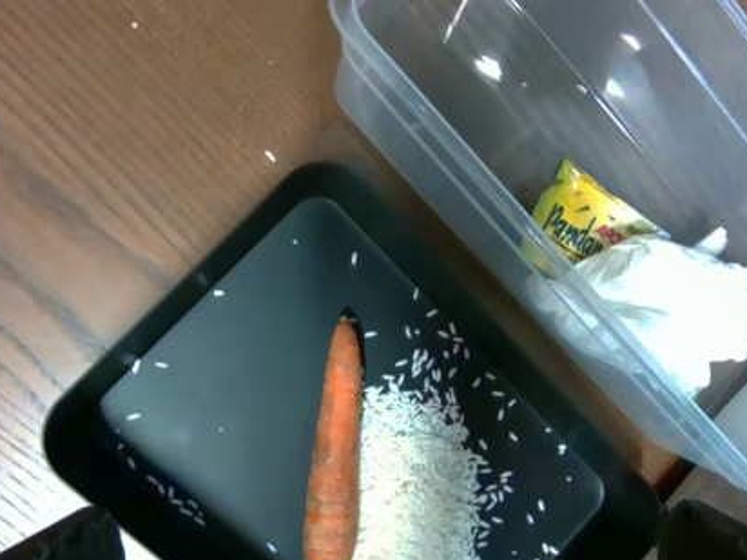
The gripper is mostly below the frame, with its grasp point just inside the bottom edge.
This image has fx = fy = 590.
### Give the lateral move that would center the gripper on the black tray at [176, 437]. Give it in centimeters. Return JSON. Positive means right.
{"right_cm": -10.4}

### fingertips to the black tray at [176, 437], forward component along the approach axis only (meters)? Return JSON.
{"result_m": 0.170}

